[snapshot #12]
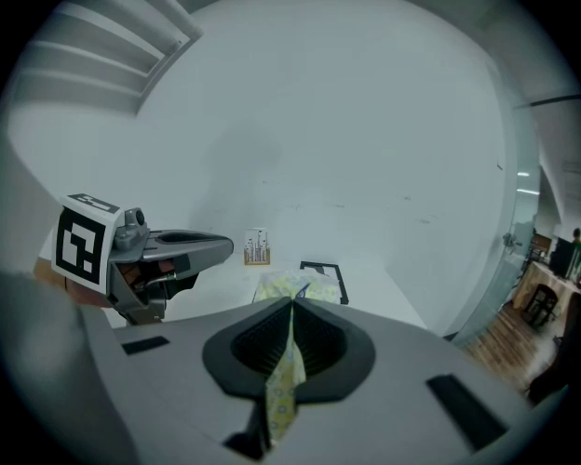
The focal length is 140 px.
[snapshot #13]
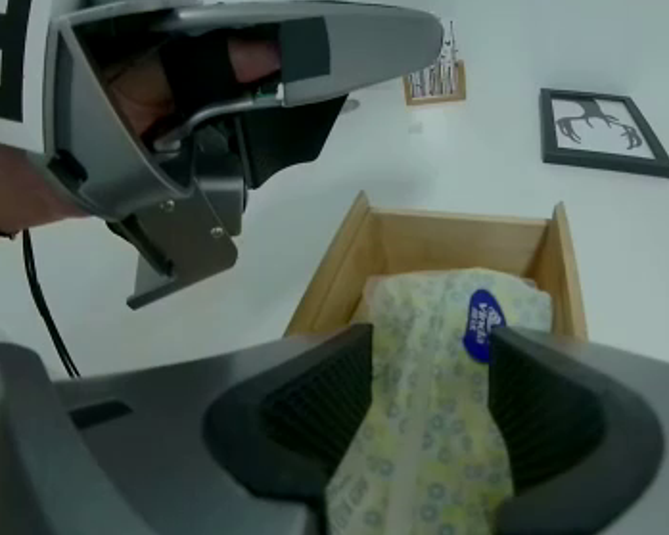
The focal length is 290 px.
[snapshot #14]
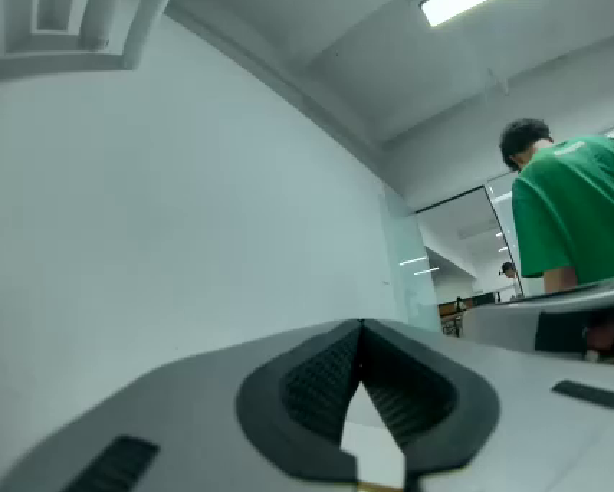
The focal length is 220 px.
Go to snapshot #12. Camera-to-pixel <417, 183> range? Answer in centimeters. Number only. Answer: 40.1
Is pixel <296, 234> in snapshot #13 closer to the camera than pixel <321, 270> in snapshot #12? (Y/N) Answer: Y.
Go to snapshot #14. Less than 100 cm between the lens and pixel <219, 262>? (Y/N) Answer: Y.
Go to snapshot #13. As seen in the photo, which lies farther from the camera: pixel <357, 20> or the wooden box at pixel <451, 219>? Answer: wooden box at pixel <451, 219>
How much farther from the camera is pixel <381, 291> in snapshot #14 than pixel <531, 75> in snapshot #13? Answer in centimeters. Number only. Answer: 109.2
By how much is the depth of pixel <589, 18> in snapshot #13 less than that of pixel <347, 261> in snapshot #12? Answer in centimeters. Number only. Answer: 34.3
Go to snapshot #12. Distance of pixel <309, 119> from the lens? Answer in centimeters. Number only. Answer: 40.0
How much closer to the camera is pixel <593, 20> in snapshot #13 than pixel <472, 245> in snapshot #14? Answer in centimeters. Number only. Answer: 294.9
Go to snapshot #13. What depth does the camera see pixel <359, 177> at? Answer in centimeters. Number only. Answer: 34.2
